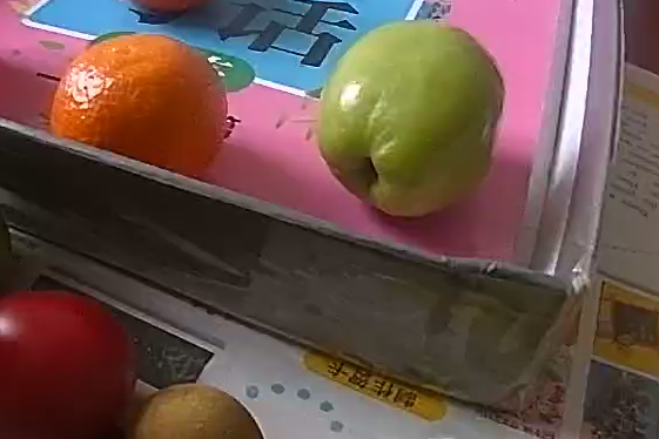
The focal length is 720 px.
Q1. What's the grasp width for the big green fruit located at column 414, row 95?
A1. 3.6 cm.

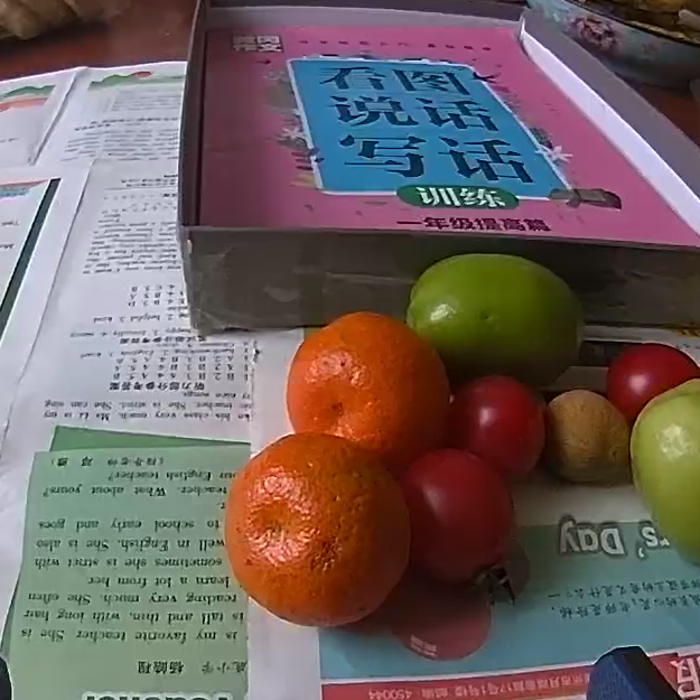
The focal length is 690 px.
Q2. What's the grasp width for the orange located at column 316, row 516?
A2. 3.9 cm.

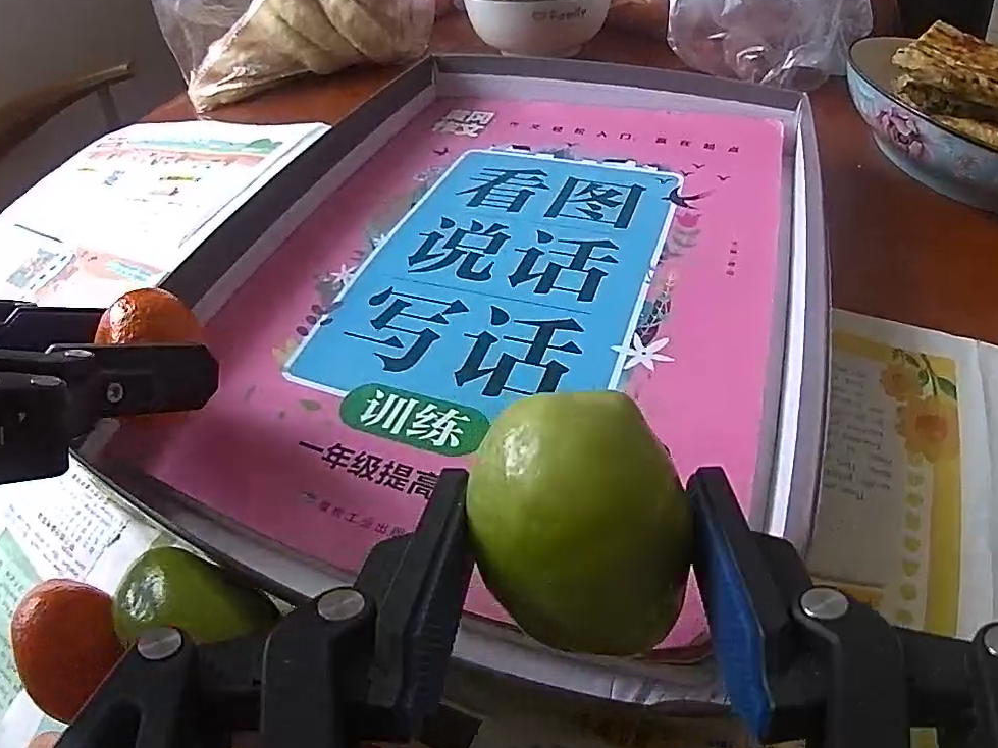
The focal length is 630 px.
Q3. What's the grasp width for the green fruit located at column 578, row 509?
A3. 3.8 cm.

